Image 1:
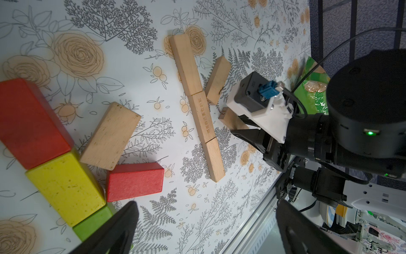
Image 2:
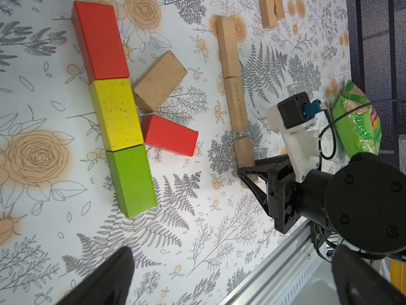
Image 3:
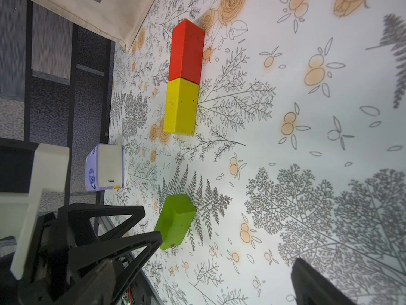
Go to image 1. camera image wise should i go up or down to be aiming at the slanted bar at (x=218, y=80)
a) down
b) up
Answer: b
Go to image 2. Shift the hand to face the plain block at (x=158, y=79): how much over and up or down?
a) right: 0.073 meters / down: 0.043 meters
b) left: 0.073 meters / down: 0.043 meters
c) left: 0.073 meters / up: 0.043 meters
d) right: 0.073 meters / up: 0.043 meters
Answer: c
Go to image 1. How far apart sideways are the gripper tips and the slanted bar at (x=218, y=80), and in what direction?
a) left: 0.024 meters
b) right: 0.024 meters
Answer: b
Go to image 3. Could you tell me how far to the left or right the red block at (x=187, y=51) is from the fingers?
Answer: left: 0.017 meters
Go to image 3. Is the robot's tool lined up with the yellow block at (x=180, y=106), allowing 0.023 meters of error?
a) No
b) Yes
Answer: a
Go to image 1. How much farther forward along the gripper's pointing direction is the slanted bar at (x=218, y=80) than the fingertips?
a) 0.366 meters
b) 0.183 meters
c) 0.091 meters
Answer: b
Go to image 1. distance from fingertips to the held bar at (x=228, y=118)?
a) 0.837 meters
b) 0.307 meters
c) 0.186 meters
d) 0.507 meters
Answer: c
